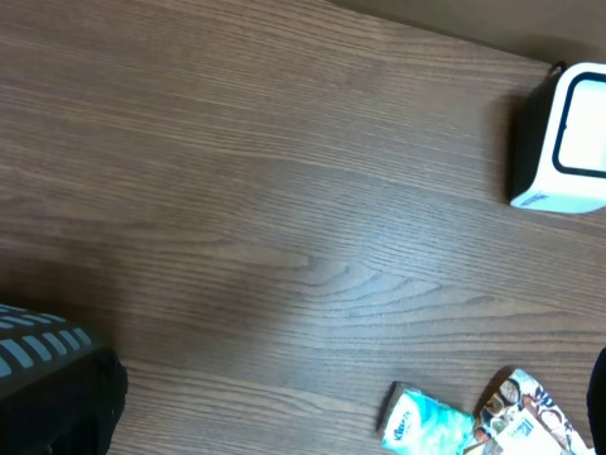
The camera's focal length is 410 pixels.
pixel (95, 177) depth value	39.4 centimeters
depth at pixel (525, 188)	36.2 centimeters
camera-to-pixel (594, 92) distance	32.7 centimeters
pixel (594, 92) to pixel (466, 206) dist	14.4 centimeters
